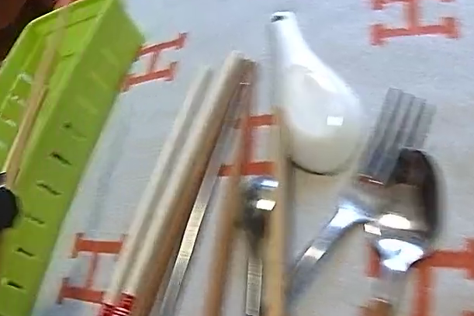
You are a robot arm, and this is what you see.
### Give your best guess for how wide the white ceramic spoon is. [cm] Roughly is fine.
Roughly 4 cm

### The white ceramic spoon at pixel (316, 107) to the fork at pixel (362, 185), how far? [cm] Roughly is fine.
Roughly 4 cm

### From this vantage point, how far off is the fork? [cm] Roughly is fine.
Roughly 20 cm

